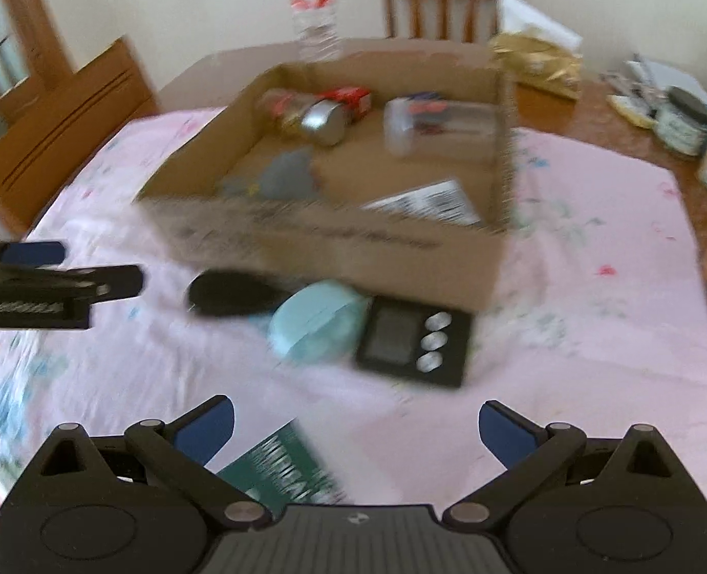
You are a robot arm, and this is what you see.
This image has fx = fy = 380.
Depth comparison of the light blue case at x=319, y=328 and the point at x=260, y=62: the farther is the point at x=260, y=62.
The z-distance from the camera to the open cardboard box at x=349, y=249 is 21.8 cm.
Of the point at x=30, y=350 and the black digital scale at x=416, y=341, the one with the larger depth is the point at x=30, y=350.
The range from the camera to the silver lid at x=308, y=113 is 32.0 cm.
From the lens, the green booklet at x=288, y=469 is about 15.8 cm away.
